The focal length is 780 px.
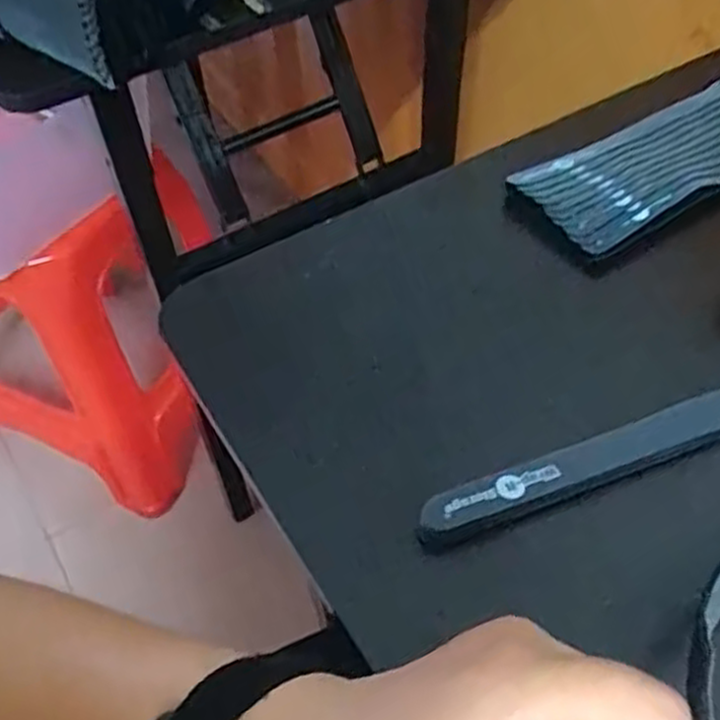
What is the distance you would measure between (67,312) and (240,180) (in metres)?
0.58

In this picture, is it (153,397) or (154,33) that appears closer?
(154,33)

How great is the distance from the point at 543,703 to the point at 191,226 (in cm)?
86.6

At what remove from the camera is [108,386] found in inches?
40.16

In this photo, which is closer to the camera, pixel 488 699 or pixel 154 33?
pixel 488 699

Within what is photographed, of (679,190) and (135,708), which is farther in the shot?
(679,190)

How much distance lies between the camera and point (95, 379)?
3.333ft

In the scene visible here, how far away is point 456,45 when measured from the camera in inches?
29.32

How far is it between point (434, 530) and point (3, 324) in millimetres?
1117

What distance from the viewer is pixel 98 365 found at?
1.00 meters

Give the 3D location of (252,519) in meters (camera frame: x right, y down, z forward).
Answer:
(-0.156, 0.230, 1.121)

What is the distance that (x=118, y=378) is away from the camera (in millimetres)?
1012

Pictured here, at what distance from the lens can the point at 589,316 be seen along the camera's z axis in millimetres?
495

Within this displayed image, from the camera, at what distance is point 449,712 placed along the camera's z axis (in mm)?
206

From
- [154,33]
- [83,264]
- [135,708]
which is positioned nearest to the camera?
[135,708]

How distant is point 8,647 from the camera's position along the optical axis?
0.30 m

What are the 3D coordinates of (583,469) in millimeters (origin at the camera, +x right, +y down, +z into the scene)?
(104, 51, 356)

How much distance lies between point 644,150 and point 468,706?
388 mm

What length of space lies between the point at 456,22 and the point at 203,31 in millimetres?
256

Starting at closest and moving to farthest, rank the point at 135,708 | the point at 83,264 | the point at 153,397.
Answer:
the point at 135,708, the point at 83,264, the point at 153,397

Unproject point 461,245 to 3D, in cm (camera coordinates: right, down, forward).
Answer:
(6.4, -7.2, 48.8)

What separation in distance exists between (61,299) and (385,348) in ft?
1.87

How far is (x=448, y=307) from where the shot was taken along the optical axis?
498mm
